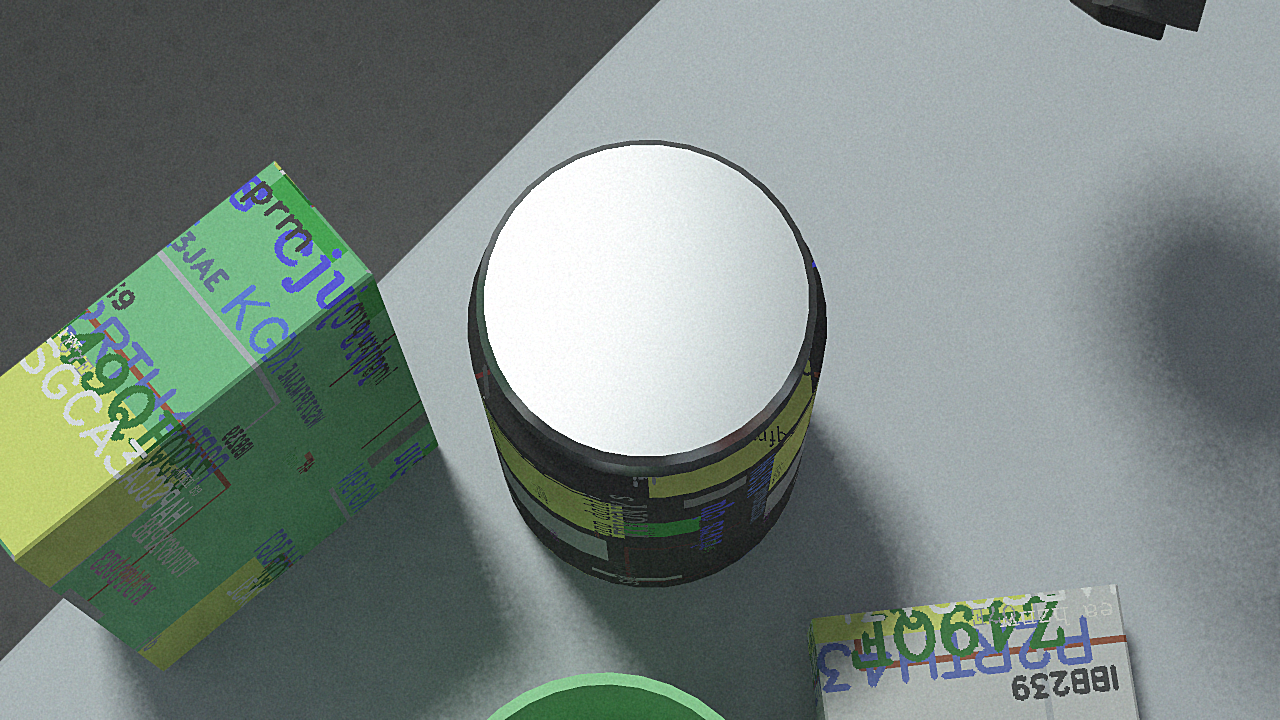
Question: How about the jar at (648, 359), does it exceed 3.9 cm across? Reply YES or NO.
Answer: YES

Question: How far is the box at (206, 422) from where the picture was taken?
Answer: 56.7 cm

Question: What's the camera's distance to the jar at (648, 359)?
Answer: 58.3 cm

